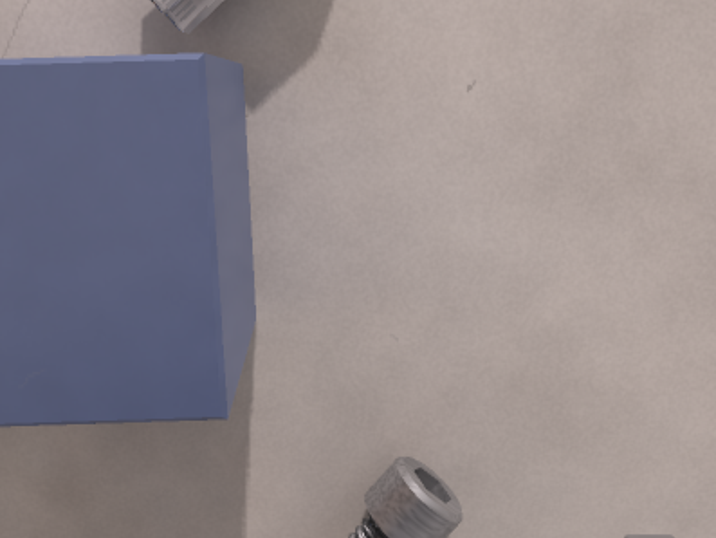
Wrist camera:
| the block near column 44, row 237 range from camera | 8.8 centimetres |
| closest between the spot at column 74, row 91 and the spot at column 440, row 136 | The spot at column 74, row 91 |
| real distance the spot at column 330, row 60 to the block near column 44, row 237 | 5.9 centimetres |
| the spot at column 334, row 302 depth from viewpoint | 13.7 centimetres |
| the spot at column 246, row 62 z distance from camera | 12.6 centimetres |
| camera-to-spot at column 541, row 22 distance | 12.7 centimetres |
